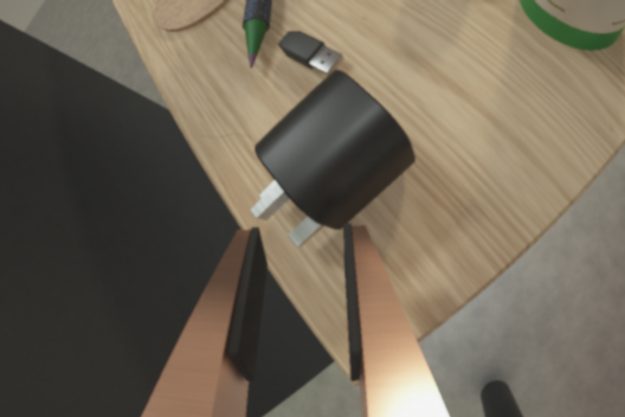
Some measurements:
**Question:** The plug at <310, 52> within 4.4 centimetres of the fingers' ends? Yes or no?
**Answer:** No.

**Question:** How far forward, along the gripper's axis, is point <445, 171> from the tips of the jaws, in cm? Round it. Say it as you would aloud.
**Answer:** Four centimetres.

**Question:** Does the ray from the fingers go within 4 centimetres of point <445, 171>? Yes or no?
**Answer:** No.

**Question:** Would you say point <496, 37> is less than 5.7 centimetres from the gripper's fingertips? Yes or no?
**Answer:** No.

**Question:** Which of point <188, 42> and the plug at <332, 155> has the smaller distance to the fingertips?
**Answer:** The plug at <332, 155>.

